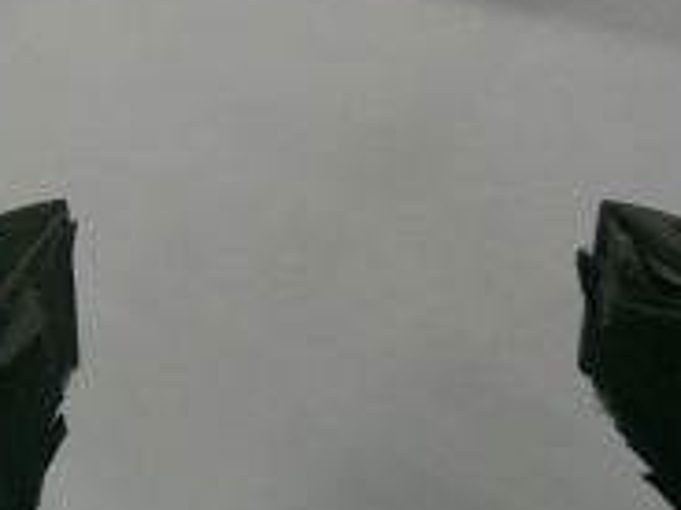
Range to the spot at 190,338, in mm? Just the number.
173
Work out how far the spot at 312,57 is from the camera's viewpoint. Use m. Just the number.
0.217
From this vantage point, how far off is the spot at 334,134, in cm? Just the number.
20.2
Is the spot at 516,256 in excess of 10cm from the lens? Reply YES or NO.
YES
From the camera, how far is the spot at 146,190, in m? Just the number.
0.195
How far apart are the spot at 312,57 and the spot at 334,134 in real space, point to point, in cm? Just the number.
2.9
